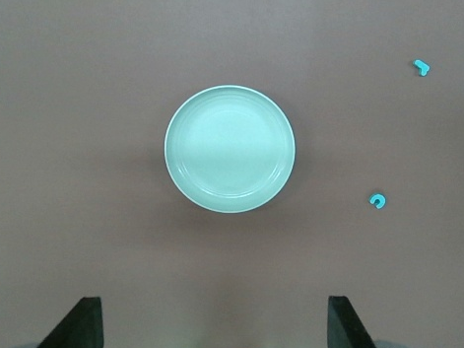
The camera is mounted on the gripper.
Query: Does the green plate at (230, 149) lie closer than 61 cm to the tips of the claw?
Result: Yes.
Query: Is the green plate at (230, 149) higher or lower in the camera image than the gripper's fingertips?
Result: Higher.
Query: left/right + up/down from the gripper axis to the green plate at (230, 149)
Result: 0.7 cm left, 4.1 cm up.
